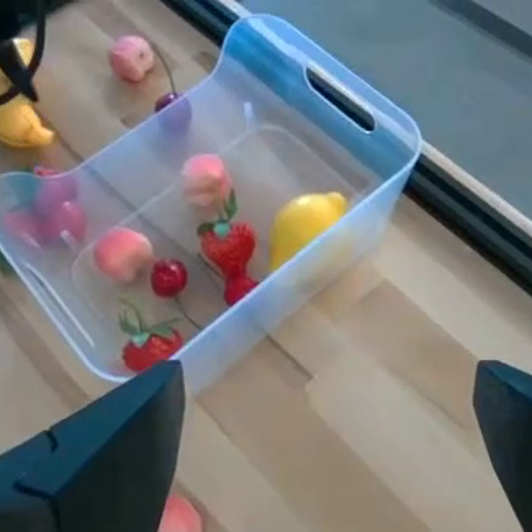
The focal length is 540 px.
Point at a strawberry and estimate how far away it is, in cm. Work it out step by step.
Pixel: (156, 341)
Edge pixels: (130, 336), (179, 333)
Span in pixels = √((179 − 130)² + (336 − 333)²) = 49 px
True span ≈ 2.5 cm
Depth = focal length × true span ÷ span in pixels = 540 × 2.5 ÷ 49 = 27.6 cm
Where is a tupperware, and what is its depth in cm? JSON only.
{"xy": [305, 131], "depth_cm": 36.2}
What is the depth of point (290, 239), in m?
0.295
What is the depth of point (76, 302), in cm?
32.3
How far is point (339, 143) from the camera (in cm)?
35.4
